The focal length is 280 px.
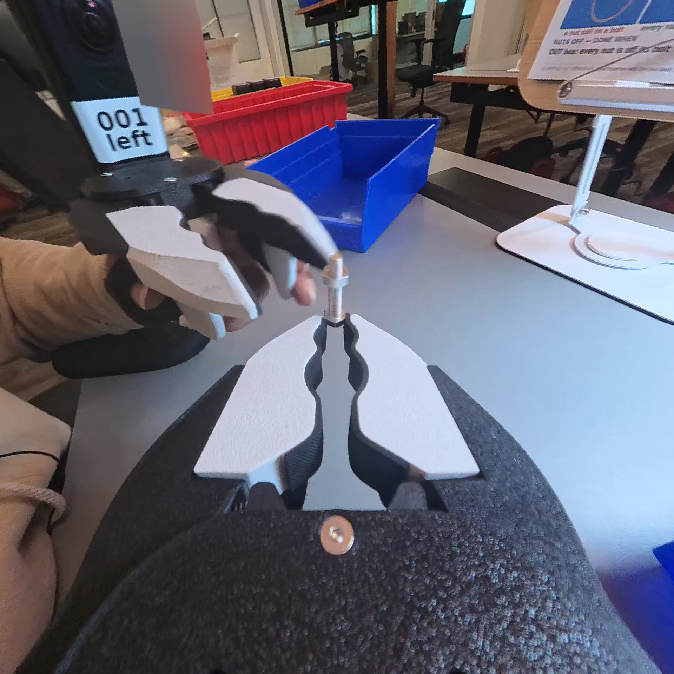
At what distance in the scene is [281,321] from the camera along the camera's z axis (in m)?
0.337

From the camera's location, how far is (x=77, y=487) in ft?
0.755

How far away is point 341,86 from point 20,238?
12.381ft

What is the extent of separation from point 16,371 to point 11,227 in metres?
2.809

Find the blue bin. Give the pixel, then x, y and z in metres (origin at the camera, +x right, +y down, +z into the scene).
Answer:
(397, 211), at (0.101, -0.208, 0.470)

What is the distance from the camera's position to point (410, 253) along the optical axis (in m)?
0.398

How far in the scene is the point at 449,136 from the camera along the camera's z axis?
3244 millimetres

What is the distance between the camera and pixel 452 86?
5.989ft

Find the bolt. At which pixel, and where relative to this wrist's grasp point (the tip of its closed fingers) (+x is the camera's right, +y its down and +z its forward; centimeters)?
[334, 291], offset (-0.1, -1.1, -2.5)

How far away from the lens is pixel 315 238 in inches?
4.61

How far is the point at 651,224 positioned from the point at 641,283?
14.8 cm

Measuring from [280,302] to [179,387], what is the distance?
0.149 metres

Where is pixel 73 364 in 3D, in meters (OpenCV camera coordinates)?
(-0.290, 0.030, 0.311)

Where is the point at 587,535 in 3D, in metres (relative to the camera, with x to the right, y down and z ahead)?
(0.151, 0.120, 0.171)

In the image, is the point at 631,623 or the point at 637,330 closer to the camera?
the point at 631,623

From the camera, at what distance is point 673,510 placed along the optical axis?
17.4cm

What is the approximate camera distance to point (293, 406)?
8.0 cm

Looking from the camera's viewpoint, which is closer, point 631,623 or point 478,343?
point 631,623

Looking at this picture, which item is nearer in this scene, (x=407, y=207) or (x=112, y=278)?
(x=112, y=278)

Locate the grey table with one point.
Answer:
(474, 328)
